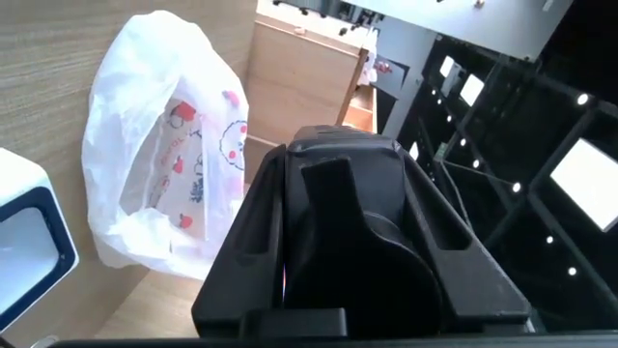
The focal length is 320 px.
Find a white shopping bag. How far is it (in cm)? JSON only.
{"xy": [170, 145], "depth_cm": 50.4}
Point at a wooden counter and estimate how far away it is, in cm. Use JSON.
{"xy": [40, 78], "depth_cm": 26.1}
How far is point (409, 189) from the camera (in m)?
0.095
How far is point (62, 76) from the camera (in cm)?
28.0
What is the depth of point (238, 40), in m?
0.638
